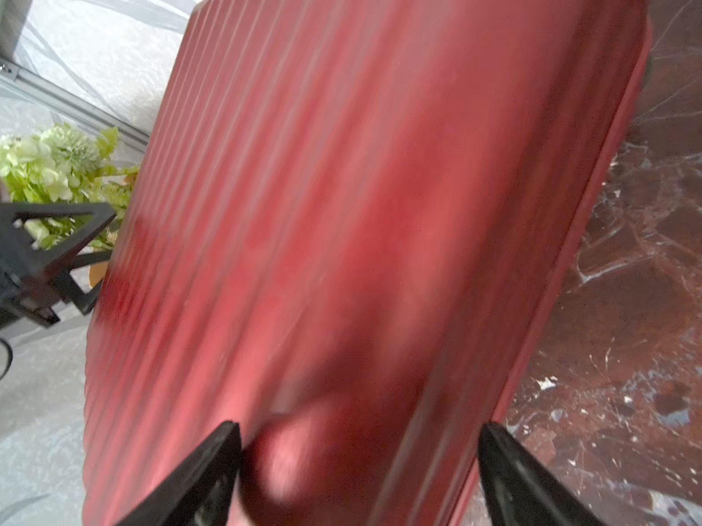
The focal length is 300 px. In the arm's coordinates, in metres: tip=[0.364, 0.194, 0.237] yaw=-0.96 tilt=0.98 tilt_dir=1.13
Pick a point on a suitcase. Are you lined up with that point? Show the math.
Suitcase: pixel (382, 148)
Where the gripper would land if lowered vertically: (359, 433)
Offset right in the picture ≈ 0.024 m
Offset up in the picture ≈ 0.078 m
Picture right, in the arm's axes = (cos(yaw), sin(yaw)) = (cos(-0.96), sin(-0.96)) = (0.574, -0.819)
Picture up, in the arm's axes = (-sin(yaw), cos(yaw)) = (0.819, 0.574)
Move = offset right · picture right + offset up · picture up = 0.024 · (0.574, -0.819) + 0.078 · (0.819, 0.574) = (0.078, 0.025) m
New position = tip + move = (0.364, 0.194) + (0.078, 0.025) = (0.442, 0.219) m
Distance to move = √(0.078² + 0.025²) = 0.082 m
Lined up (within 0.02 m)? 0.082 ≥ 0.02, so no
